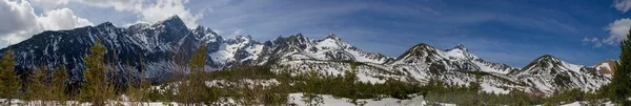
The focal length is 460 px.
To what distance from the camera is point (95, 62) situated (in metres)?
10.3

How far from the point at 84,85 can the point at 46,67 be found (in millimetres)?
1835

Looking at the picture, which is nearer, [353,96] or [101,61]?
[101,61]

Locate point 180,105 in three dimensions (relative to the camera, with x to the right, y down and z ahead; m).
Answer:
(-3.94, 1.53, 13.55)

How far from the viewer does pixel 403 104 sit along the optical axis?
47719mm

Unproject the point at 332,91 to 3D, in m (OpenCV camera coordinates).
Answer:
(1.98, 4.43, 52.94)

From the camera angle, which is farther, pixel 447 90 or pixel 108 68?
pixel 447 90

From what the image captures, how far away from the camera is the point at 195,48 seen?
1417cm

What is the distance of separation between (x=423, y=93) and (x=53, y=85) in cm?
5553

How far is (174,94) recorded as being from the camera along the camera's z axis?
14664mm

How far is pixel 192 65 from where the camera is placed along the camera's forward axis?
13.0m

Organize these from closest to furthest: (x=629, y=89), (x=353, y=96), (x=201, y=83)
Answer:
1. (x=201, y=83)
2. (x=629, y=89)
3. (x=353, y=96)

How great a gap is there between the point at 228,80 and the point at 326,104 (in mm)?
29128

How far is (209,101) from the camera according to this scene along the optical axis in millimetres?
19859

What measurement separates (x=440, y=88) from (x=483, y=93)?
21.4 metres

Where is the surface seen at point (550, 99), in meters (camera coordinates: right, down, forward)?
(16.85, 3.32, 33.34)

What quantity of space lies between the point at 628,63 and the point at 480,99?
981 centimetres

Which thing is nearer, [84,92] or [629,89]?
[84,92]

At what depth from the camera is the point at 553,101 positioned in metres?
31.9

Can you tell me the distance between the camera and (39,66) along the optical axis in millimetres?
12336

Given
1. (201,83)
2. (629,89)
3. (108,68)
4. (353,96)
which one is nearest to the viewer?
(108,68)

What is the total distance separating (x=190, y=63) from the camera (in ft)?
42.6

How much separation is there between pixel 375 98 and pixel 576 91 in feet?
70.4
